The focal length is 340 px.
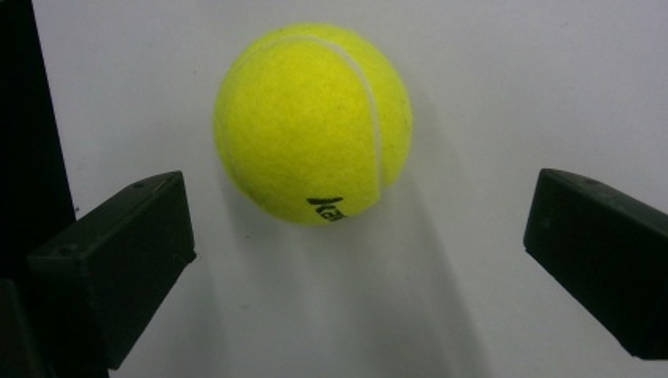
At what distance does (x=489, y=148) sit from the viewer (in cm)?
15.3

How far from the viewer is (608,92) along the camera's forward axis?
0.16 m

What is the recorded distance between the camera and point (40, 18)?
179mm

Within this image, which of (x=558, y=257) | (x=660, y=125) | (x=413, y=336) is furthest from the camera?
(x=660, y=125)

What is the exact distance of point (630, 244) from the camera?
6.3cm

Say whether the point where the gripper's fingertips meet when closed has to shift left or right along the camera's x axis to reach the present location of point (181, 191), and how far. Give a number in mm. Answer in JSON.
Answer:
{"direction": "left", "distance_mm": 47}

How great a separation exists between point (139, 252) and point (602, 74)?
20.2 centimetres

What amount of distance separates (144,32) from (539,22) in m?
0.20

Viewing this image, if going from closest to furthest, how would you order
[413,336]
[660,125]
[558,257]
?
[558,257], [413,336], [660,125]

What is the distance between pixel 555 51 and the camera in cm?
16.5

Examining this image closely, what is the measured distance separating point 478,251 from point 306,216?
0.08 meters

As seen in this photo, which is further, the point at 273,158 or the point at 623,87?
the point at 623,87

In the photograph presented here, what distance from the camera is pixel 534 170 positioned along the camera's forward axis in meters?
0.15

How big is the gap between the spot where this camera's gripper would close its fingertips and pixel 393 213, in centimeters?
3.8

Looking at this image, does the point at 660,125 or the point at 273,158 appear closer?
the point at 273,158

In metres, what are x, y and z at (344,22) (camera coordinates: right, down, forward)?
(0.005, -0.084, 0.172)

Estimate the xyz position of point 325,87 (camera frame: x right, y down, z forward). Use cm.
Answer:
(-0.2, -2.7, 9.0)

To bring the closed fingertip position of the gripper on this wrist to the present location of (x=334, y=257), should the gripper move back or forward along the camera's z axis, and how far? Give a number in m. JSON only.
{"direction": "forward", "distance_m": 0.030}

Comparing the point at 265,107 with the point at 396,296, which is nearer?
the point at 265,107

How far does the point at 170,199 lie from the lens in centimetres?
8.2

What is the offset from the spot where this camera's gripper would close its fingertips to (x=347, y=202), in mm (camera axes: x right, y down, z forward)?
(-5, -2, -8)

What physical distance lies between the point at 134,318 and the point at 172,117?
11.7 cm

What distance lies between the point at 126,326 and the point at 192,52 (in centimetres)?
14.4

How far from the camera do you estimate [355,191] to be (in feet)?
0.33

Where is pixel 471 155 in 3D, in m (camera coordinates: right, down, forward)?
(0.062, -0.015, 0.152)

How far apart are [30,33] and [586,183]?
0.813ft

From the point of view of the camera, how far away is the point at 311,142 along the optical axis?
90 mm
